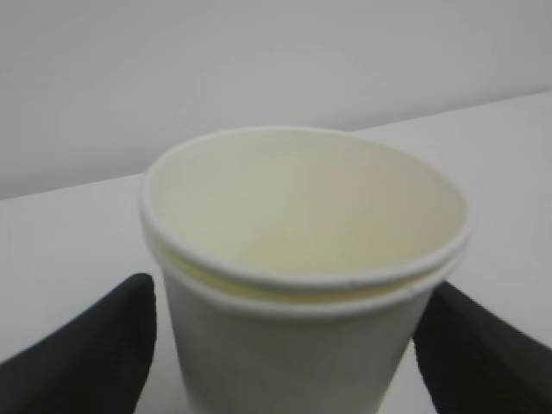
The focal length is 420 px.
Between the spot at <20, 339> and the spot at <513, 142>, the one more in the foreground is the spot at <20, 339>.
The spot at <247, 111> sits 34 cm from the camera.
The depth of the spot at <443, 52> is 45 cm.
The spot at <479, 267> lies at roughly 21 cm from the camera.
